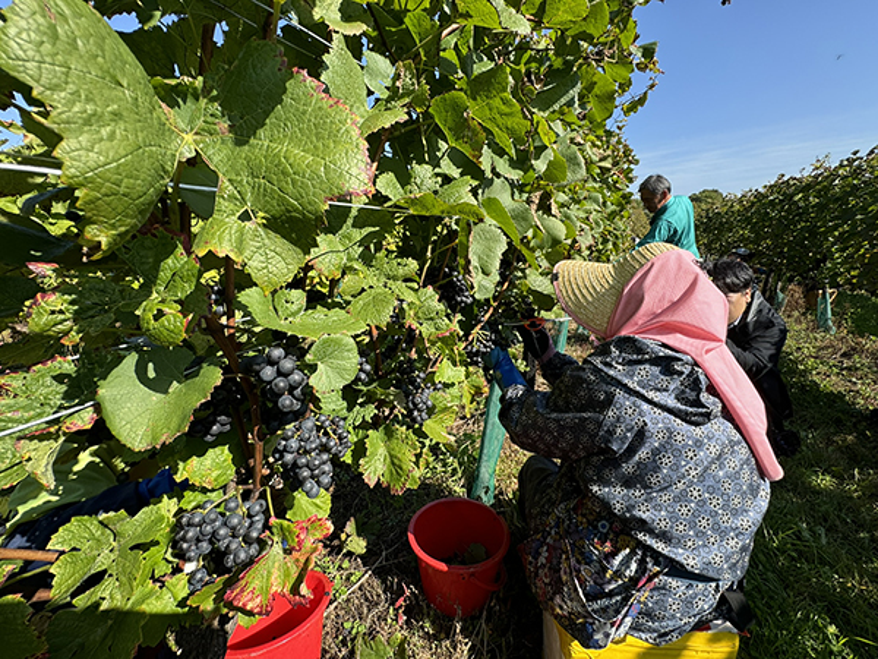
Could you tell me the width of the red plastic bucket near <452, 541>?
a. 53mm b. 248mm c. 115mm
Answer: b. 248mm
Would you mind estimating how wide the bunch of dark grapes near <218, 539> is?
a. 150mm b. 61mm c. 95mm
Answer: c. 95mm
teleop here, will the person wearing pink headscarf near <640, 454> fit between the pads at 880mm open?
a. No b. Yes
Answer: b. Yes
